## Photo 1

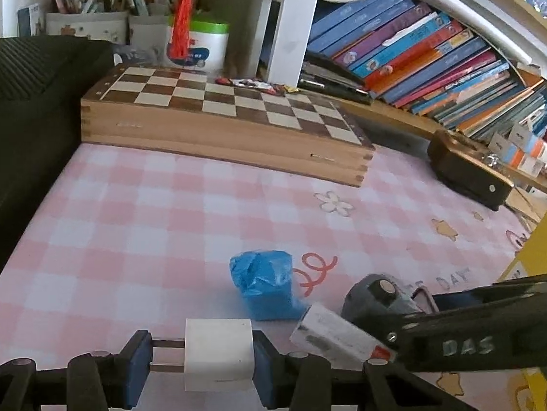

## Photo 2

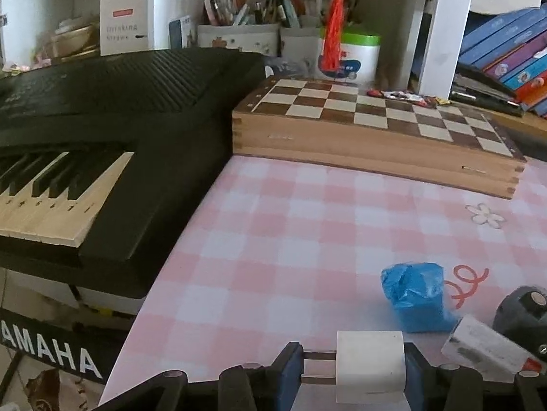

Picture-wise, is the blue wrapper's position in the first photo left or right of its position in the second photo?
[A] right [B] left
[B]
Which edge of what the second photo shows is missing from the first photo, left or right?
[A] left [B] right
[A]
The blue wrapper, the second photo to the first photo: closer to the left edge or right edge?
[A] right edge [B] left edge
[B]
